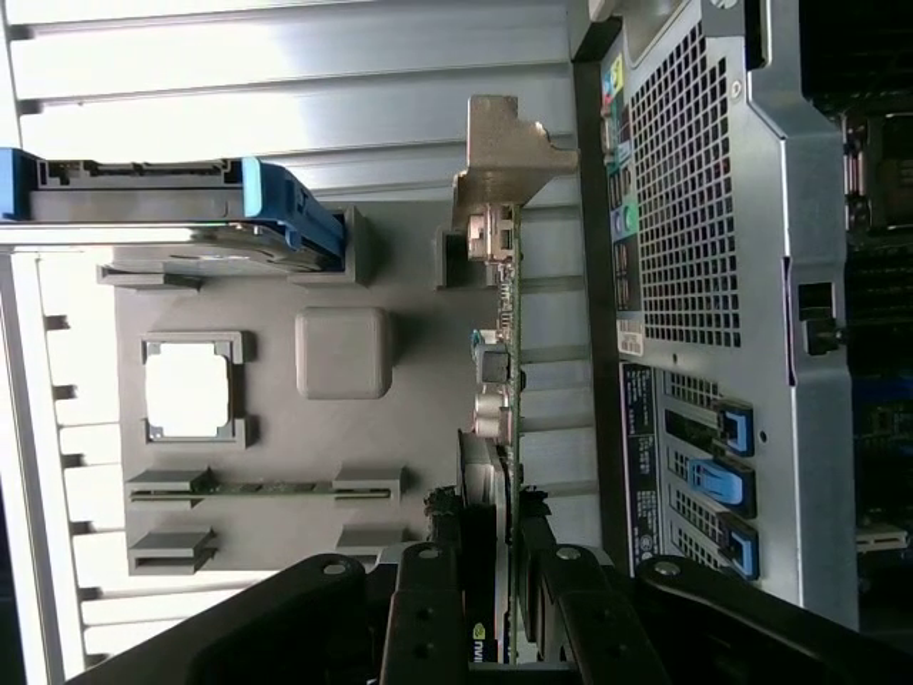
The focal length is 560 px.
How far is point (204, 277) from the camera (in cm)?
30.9
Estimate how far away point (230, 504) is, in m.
0.317
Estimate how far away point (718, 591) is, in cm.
9.3
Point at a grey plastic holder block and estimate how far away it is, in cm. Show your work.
Position in the image: (163, 552)
Edge pixels: (170, 532), (172, 573)
Size in the image = sqrt((172 - 170)**2 + (573 - 532)**2) = 41 px
Actual size ~ 2.3 cm
Distance = focal length * actual size / size in the image = 560 * 2.3 / 41 = 31.4 cm
